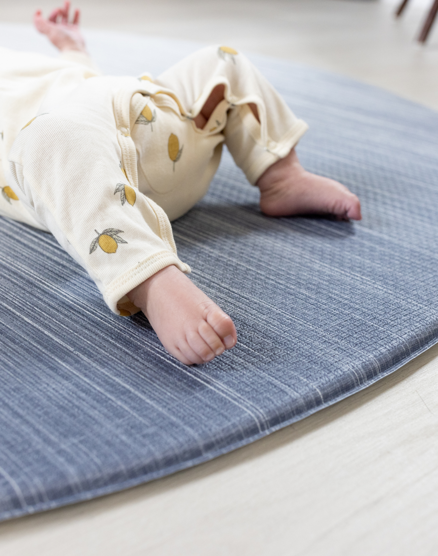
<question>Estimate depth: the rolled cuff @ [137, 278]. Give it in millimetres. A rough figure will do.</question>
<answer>I'd estimate 728 mm.</answer>
